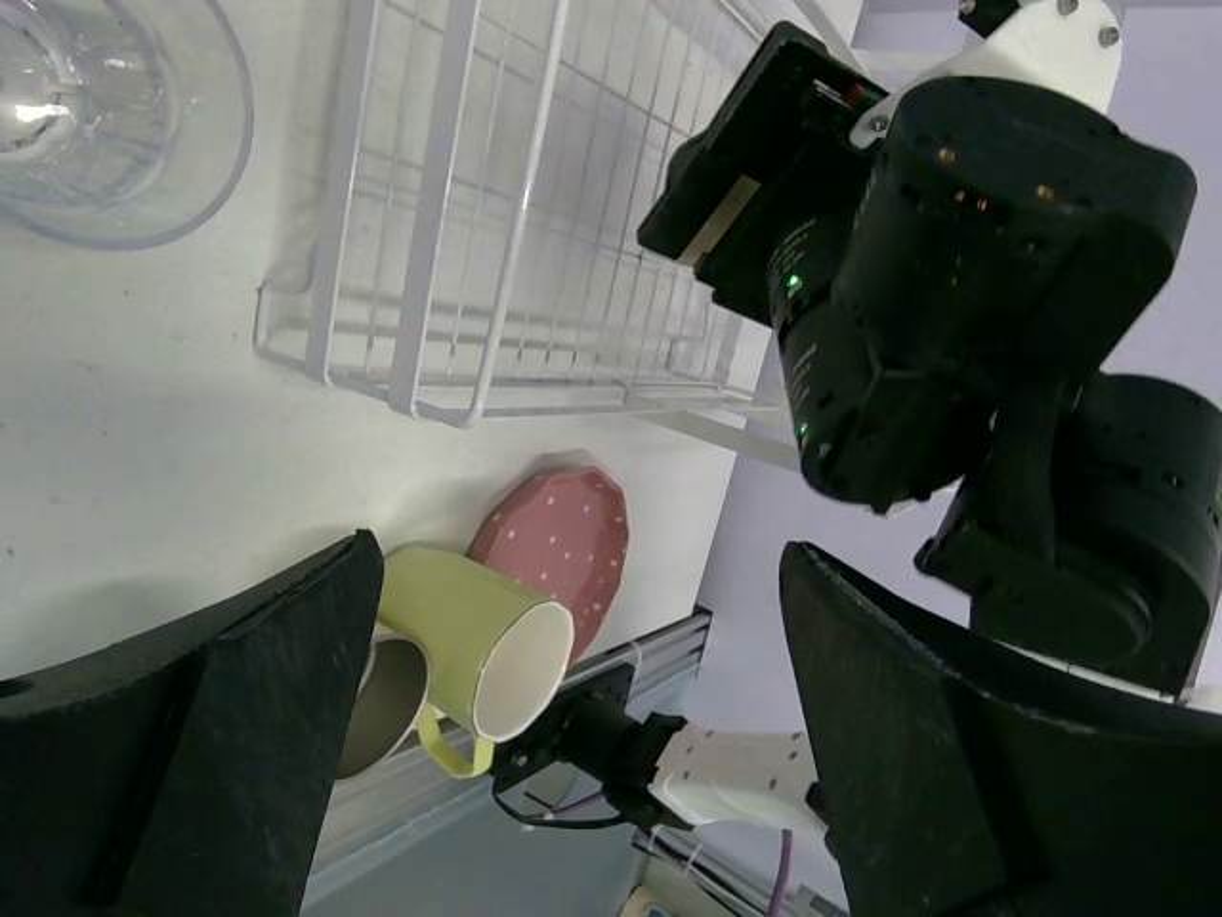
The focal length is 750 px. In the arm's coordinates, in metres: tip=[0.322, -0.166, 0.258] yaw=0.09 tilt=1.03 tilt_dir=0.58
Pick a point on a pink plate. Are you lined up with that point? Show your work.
Pink plate: at (554, 535)
Where the gripper would land, going straight down: (46, 335)
Offset right in the image ~ 0.283 m
Offset up in the image ~ -0.228 m
Image right, in the arm's axes = (cos(yaw), sin(yaw)) = (cos(0.09), sin(0.09)) = (0.996, 0.090)
Image up, in the arm's axes = (-sin(yaw), cos(yaw)) = (-0.090, 0.996)
Move = offset right * image right + offset up * image up = 0.283 * (0.996, 0.090) + (-0.228) * (-0.090, 0.996) = (0.302, -0.202) m
New position = tip + move = (0.322, -0.166) + (0.302, -0.202) = (0.624, -0.368) m
Distance to move = sqrt(0.302**2 + (-0.202)**2) = 0.363 m
Lined up (within 0.02 m)? 0.363 >= 0.02, so no
